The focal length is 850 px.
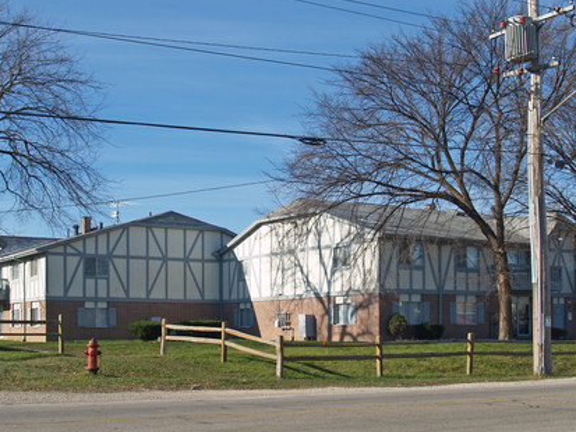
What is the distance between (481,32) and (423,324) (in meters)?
15.2

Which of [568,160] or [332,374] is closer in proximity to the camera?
[332,374]

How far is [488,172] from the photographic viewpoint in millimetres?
32501

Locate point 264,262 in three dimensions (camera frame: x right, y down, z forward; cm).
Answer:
(-131, 258, 4693)

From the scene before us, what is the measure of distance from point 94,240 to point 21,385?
1179 inches

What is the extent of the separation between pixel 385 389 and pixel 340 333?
22451 mm

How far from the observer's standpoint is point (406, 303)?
136 feet

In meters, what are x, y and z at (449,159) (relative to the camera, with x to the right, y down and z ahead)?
(6.18, -2.16, 32.41)

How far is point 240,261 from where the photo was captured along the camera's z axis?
4947 cm

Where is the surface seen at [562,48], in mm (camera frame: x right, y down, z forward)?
(10161, -6215, 31321)

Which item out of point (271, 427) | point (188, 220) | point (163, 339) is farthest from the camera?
point (188, 220)

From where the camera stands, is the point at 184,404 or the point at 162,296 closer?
the point at 184,404

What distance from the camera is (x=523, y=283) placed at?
44528 millimetres

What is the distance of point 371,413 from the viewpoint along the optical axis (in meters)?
13.6

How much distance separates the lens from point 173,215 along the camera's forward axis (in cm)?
5039

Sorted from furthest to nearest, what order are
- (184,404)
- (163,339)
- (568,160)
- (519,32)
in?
1. (568,160)
2. (163,339)
3. (519,32)
4. (184,404)

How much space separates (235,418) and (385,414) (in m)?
2.44

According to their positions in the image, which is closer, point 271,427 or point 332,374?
point 271,427

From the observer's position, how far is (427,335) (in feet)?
131

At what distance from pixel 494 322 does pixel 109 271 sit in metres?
21.1

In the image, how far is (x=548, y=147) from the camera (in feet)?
106

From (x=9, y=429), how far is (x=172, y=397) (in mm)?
5627

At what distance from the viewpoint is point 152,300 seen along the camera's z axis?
48.8 m
